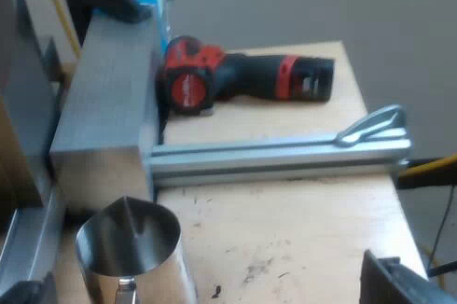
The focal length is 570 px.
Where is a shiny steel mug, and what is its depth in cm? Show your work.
Location: (141, 288)
Endpoints: (89, 293), (184, 264)
Size in pixels = √((184 - 89)² + (293 - 264)²) = 99 px
True size ≈ 6.6 cm
Distance from the camera = focal length × true size / size in pixels = 570 × 6.6 / 99 = 38.0 cm
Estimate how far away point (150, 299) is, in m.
0.371
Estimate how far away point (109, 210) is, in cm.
40.7
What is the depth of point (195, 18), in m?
1.270
